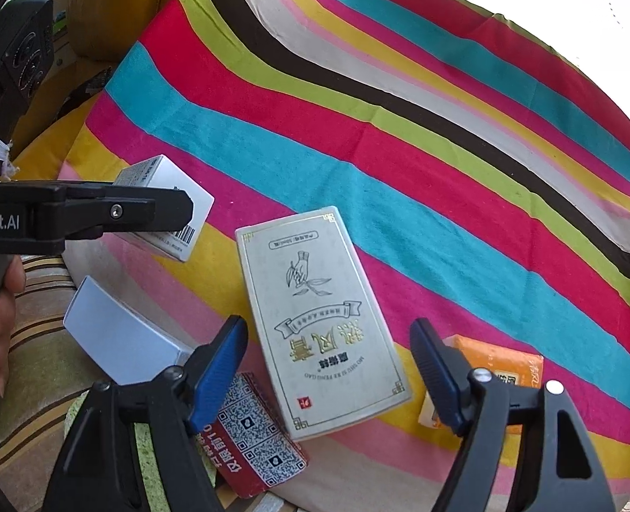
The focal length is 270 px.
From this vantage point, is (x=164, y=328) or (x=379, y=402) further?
(x=164, y=328)

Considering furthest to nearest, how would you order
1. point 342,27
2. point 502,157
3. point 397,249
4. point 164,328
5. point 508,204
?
point 342,27 → point 502,157 → point 508,204 → point 397,249 → point 164,328

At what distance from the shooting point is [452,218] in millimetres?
194

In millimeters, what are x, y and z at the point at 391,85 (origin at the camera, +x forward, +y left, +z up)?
(293, -98, 222)

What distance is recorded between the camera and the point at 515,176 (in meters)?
0.228

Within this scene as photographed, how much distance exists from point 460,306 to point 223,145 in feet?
0.766

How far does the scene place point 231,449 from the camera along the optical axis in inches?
3.73

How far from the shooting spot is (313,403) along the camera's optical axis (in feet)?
0.297

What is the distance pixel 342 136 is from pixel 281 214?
104 mm

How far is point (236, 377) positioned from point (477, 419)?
0.101 metres

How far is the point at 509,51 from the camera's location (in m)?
0.256

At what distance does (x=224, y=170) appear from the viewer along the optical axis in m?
0.209

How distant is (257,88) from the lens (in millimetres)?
272

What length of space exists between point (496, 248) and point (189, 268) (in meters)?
0.230

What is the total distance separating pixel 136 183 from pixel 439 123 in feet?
0.968

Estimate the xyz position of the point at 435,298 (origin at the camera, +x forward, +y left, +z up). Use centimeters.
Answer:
(16.3, -7.8, -2.8)

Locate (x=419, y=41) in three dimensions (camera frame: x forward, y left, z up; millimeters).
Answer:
(322, -169, 357)

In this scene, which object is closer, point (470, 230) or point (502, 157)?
point (470, 230)

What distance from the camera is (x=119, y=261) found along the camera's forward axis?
6.59 inches

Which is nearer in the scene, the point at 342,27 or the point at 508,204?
the point at 508,204

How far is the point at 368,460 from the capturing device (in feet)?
0.387

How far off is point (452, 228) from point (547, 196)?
0.169 m

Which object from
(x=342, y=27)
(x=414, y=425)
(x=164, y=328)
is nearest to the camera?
(x=414, y=425)
